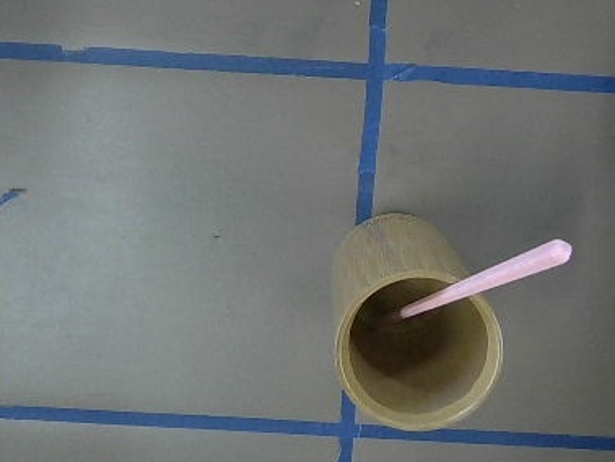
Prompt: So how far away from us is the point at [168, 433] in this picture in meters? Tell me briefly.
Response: Close to 0.519 m.

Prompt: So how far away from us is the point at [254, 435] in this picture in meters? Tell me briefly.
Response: Close to 0.518 m.

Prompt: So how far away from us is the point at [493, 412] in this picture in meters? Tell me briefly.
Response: Close to 0.509 m.

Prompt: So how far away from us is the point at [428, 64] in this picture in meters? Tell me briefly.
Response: Close to 0.456 m.

